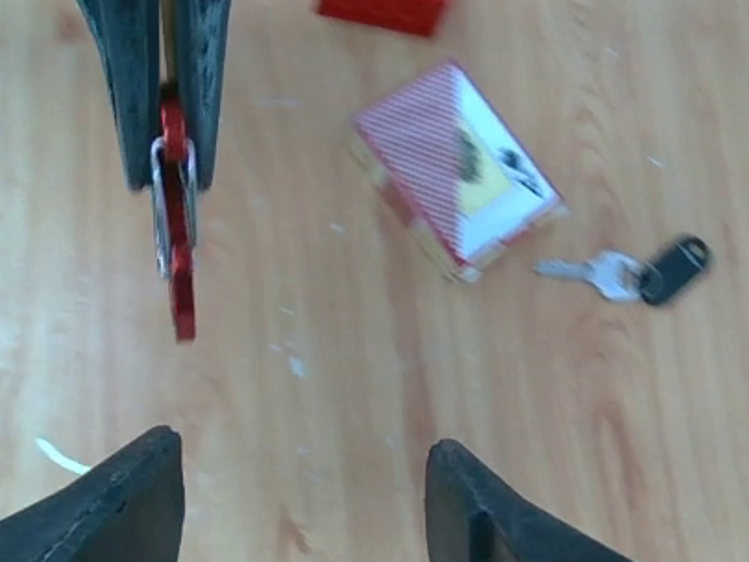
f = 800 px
[request] what is distance of the box at pixel [465, 185] to the camera
Give it in centimetres.
[reply] 37.2 cm
[request] How much jaw opening does the box at pixel [465, 185] require? Give it in centimetres.
[reply] 9.0 cm
